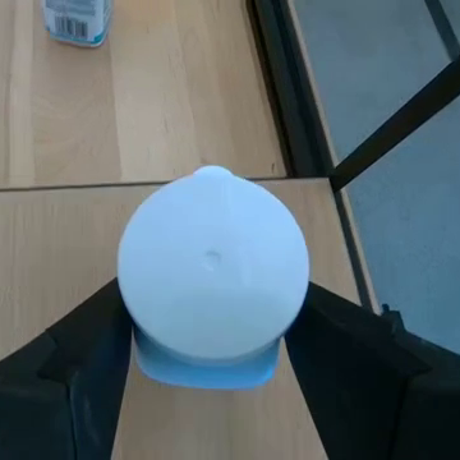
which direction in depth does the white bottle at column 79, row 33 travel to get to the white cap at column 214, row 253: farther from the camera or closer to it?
Closer
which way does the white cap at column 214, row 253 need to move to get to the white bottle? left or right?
Left
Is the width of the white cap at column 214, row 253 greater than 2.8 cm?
Yep
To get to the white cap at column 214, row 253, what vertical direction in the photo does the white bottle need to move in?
Down
